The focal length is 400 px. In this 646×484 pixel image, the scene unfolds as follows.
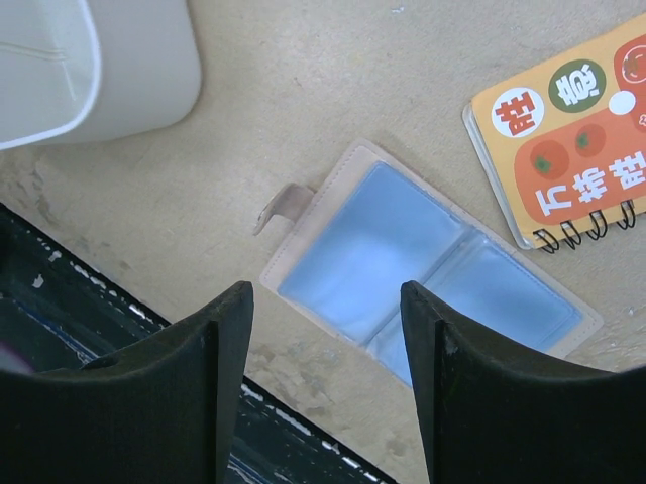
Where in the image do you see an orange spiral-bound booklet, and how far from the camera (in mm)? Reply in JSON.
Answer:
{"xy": [565, 132], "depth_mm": 176}

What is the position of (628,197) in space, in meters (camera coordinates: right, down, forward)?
(0.134, -0.023, 0.175)

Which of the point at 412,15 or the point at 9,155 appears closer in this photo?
the point at 412,15

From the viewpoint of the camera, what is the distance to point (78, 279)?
28.7 centimetres

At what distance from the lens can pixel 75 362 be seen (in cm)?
30.3

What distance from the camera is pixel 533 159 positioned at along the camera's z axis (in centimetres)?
18.2

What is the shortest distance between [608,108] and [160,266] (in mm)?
266

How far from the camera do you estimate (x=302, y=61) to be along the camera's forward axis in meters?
0.208

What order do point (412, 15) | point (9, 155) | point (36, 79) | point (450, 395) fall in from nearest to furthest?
1. point (450, 395)
2. point (412, 15)
3. point (36, 79)
4. point (9, 155)

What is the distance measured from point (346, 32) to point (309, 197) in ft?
0.285

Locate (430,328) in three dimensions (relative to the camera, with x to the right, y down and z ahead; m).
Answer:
(0.027, 0.022, 0.106)

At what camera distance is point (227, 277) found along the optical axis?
0.256m

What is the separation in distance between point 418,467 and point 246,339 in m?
0.187

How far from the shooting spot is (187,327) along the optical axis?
98mm

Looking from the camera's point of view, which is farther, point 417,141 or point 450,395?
point 417,141

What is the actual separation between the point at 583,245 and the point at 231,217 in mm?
194

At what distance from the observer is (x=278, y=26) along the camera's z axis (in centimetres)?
20.6

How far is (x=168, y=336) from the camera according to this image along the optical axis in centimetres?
9.2
